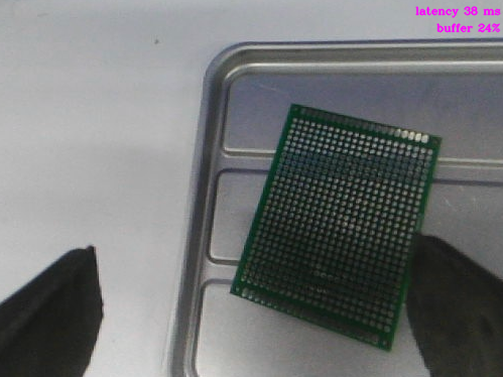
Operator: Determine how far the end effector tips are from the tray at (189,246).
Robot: about 88 mm
